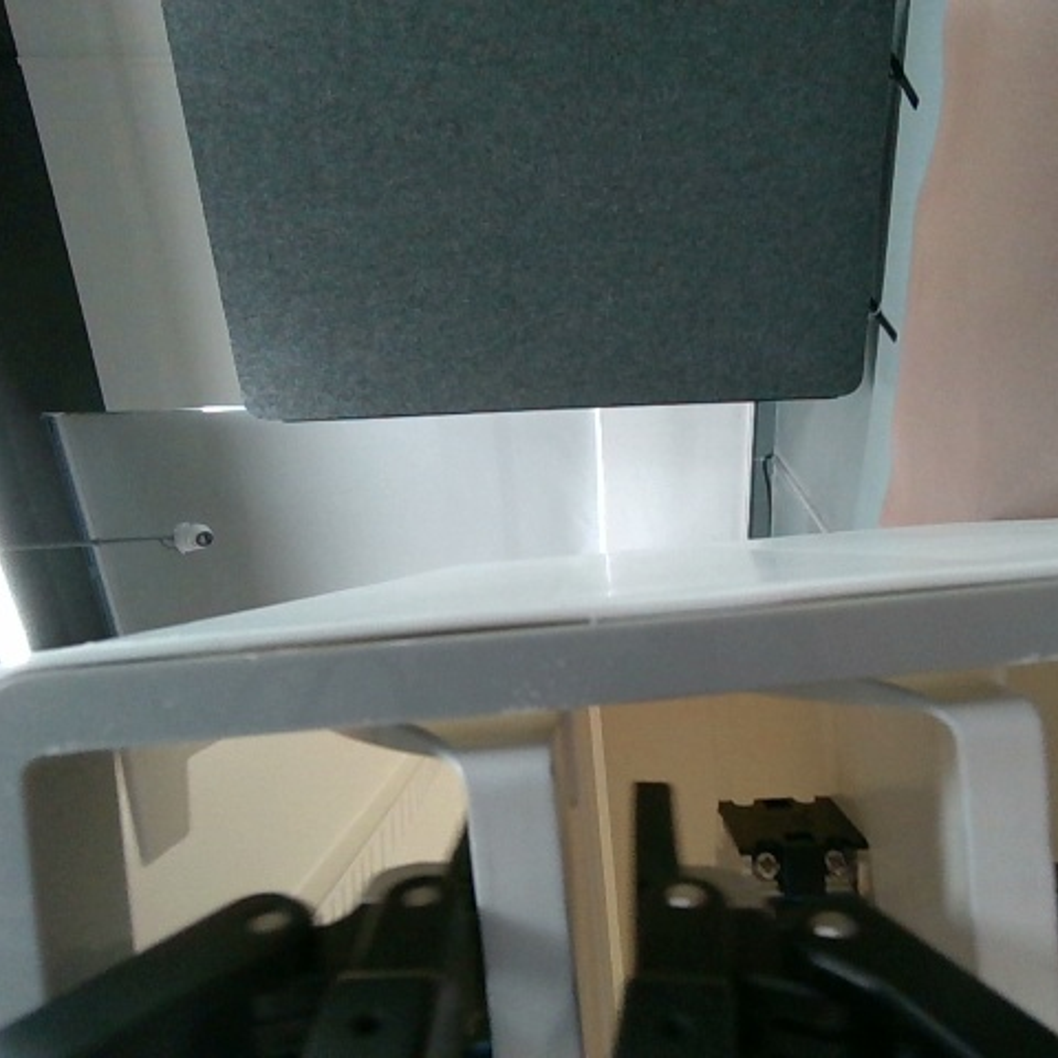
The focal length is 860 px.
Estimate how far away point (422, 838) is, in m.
0.289
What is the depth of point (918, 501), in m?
0.549
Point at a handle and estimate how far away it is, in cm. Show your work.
Position in the image: (508, 882)
Edges: (480, 908), (565, 897)
Apparent span = sqrt((565 - 480)^2 + (908 - 897)^2) = 86 px
Physical span: about 1.1 cm
Distance = focal length * physical span / apparent span = 860 * 1.1 / 86 = 11.0 cm
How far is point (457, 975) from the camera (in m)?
0.107
